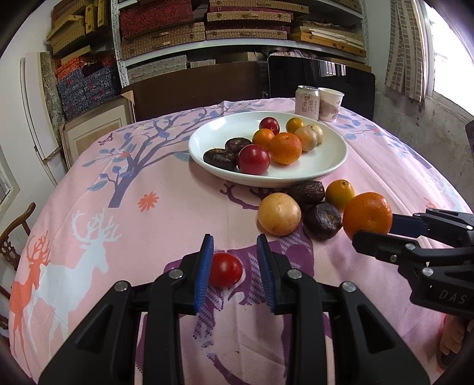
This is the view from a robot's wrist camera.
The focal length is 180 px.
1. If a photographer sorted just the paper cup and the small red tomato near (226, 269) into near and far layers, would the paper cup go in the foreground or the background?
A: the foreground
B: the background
B
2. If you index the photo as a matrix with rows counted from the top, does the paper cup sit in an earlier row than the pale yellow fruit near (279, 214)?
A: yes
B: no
A
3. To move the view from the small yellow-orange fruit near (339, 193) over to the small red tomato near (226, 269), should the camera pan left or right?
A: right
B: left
B
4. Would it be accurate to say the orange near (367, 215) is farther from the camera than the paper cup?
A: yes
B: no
B
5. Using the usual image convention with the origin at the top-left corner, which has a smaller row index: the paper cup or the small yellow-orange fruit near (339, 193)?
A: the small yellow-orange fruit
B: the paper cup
B
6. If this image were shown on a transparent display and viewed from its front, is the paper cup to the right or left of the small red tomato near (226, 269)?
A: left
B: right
B
